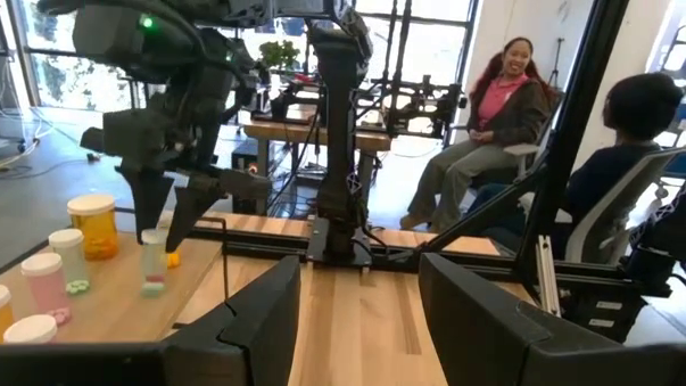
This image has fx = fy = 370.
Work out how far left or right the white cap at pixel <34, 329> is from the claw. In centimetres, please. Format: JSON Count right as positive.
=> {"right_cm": -19.7}
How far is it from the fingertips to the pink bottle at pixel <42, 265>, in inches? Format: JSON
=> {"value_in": 12.4}
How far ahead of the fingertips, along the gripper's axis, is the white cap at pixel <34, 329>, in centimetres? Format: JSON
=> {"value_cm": 9.6}
